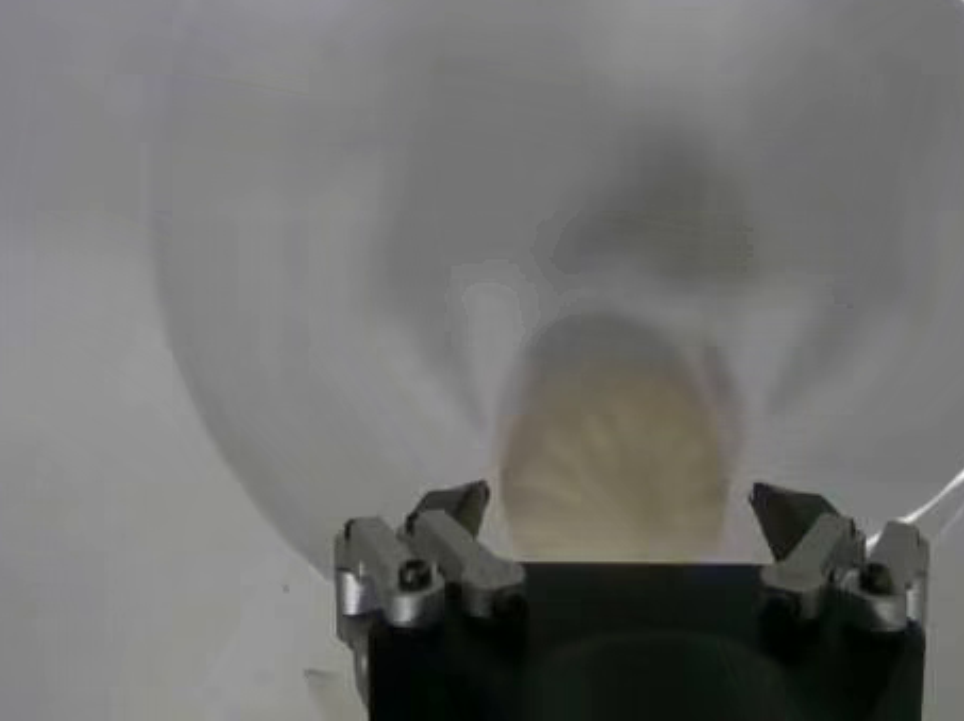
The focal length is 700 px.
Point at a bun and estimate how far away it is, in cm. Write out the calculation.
Location: (613, 460)
Endpoints: (503, 462), (726, 462)
Apparent size = 726 - 503 = 223 px
Physical size: about 8.4 cm
Distance = focal length * physical size / apparent size = 700 * 8.4 / 223 = 26.4 cm
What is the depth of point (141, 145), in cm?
24.0
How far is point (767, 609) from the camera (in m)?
0.15
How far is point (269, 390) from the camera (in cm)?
24.7
